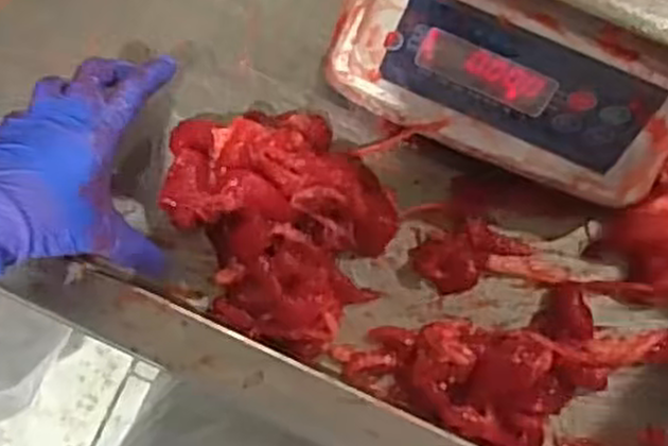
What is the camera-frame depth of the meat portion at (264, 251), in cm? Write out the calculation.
Opposite edges: (300, 112), (302, 360)
True size parallel to the image plane ≈ 16.6 cm
Size in pixels = √((302 - 300)² + (360 - 112)²) = 248 px
Focal length ≈ 820 px
Depth = focal length × true size / size in pixels = 820 × 16.6 / 248 = 54.9 cm
